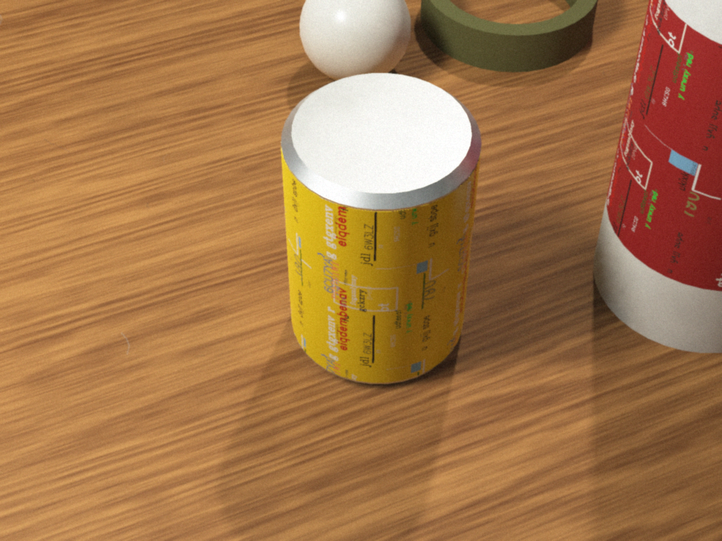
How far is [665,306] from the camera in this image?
0.504 metres

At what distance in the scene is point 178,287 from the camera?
541mm

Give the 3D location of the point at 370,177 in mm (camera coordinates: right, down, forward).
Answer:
(3, -33, 430)

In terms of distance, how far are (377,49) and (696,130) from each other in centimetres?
20.6

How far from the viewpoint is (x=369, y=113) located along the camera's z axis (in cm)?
45.3

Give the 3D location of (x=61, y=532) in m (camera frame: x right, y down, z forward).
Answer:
(-0.113, 0.099, 0.459)

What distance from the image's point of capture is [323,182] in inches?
16.92

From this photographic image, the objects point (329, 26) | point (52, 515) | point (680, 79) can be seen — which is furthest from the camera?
point (329, 26)

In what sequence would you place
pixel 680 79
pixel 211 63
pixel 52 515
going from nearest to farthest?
pixel 680 79 → pixel 52 515 → pixel 211 63

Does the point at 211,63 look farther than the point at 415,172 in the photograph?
Yes

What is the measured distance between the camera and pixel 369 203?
42.5cm

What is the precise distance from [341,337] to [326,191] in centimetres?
7.7

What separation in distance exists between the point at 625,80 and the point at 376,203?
10.34 inches

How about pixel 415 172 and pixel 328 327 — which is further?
pixel 328 327

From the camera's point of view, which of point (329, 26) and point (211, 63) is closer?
point (329, 26)

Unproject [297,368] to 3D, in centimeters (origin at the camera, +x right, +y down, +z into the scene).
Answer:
(-2.6, 4.1, 51.1)

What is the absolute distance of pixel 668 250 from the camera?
0.483 metres

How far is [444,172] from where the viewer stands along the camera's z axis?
432 mm

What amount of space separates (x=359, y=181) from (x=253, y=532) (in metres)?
0.140

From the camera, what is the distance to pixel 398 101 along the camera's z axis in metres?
0.458

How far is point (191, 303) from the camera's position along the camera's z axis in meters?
0.535

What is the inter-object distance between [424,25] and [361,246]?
10.19 inches

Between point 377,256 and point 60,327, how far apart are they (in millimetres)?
162
